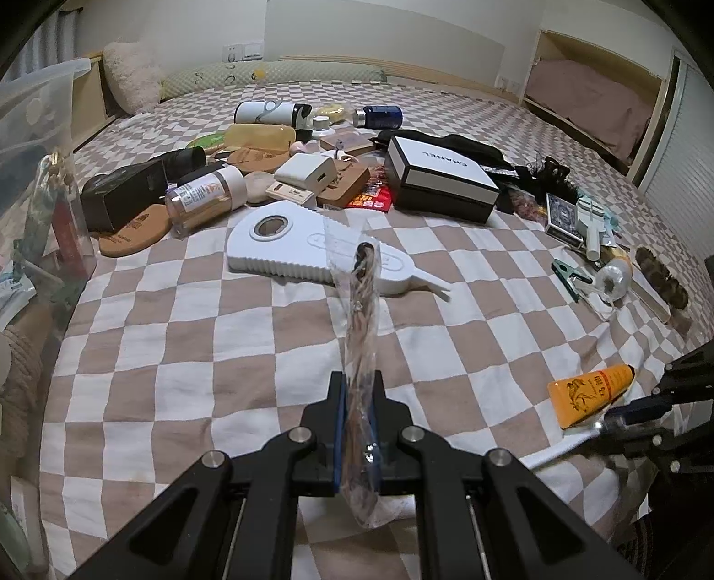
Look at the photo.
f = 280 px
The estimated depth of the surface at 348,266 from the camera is 135 millimetres.
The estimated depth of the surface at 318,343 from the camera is 170 millimetres.
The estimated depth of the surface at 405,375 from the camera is 159 millimetres.
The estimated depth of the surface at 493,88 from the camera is 1116 millimetres.
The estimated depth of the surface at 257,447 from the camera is 121 millimetres.
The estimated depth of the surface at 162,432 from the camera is 113 millimetres.
